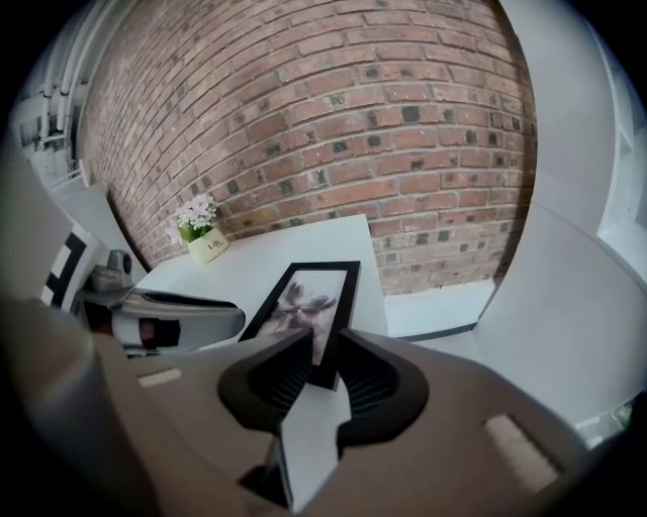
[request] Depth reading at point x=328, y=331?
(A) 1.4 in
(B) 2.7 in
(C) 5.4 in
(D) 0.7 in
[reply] C
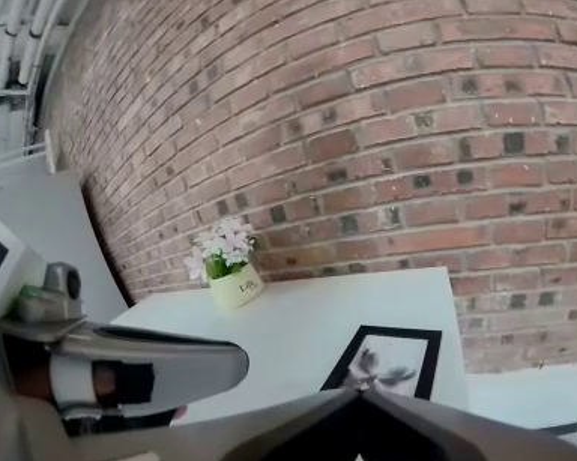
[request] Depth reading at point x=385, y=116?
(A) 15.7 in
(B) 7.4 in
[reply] A
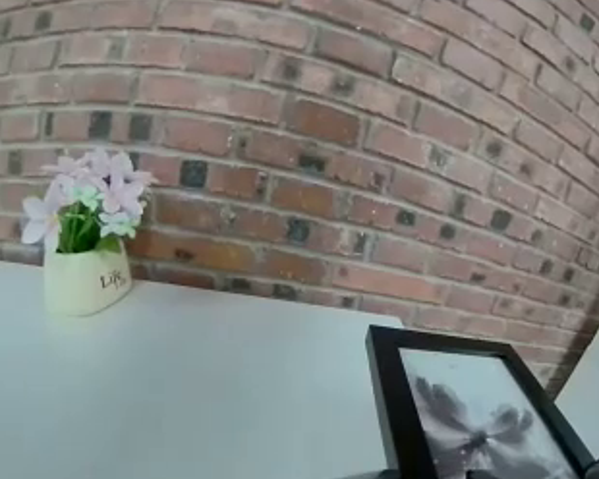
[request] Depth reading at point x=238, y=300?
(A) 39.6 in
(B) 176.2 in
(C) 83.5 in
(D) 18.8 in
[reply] D
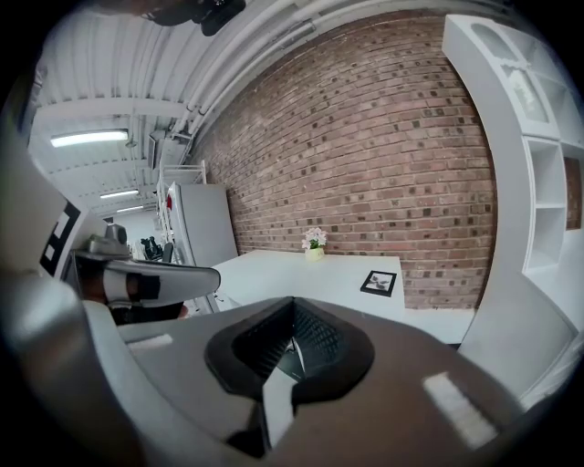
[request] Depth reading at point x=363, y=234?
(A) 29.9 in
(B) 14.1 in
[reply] A
